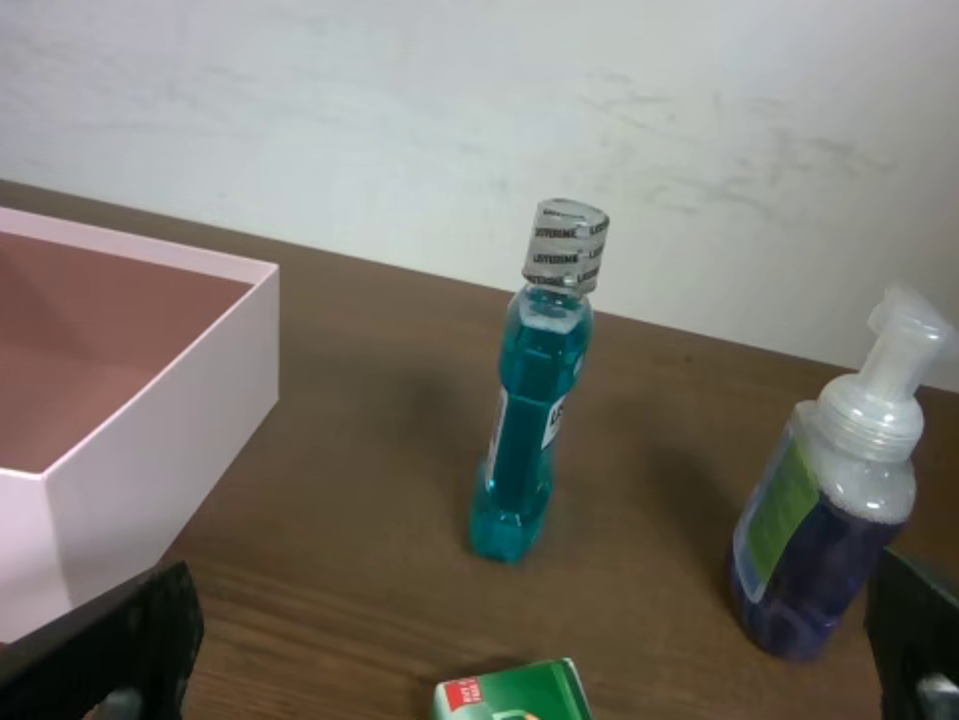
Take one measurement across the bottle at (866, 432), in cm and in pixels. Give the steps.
Physical size ≈ 17.3 cm
Endpoints: (759, 647), (929, 307)
Size in pixels = √((929 - 759)² + (647 - 307)²) = 380 px
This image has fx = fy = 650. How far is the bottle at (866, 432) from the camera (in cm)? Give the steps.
Depth = focal length × physical size / size in pixels = 650 × 17.3 / 380 = 29.6 cm
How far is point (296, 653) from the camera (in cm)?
26.4
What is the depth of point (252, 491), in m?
0.339
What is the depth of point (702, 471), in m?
0.426
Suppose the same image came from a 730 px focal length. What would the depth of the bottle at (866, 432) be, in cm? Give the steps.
Depth = focal length × physical size / size in pixels = 730 × 17.3 / 380 = 33.2 cm
